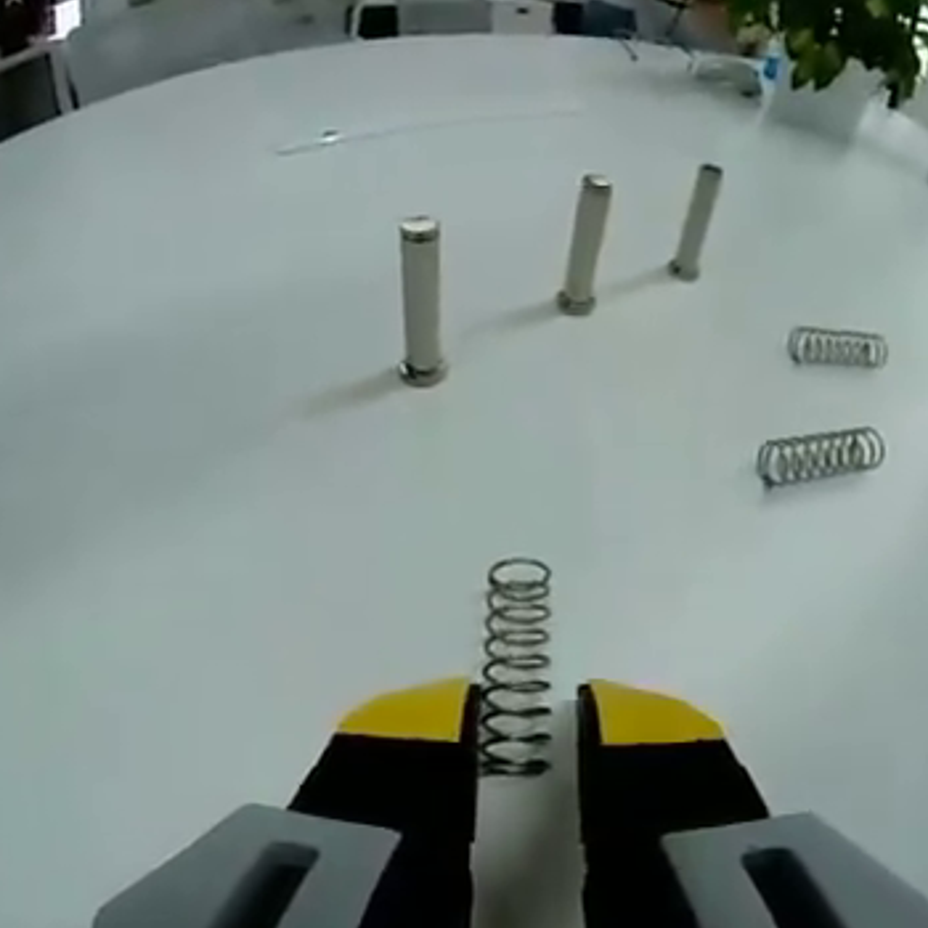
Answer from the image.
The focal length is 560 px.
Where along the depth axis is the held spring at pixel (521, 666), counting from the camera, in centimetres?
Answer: 12.9cm
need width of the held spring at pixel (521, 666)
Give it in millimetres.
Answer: 16mm
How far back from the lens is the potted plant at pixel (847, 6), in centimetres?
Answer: 48.0cm
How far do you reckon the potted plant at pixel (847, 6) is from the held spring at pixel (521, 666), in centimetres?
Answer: 79.3cm
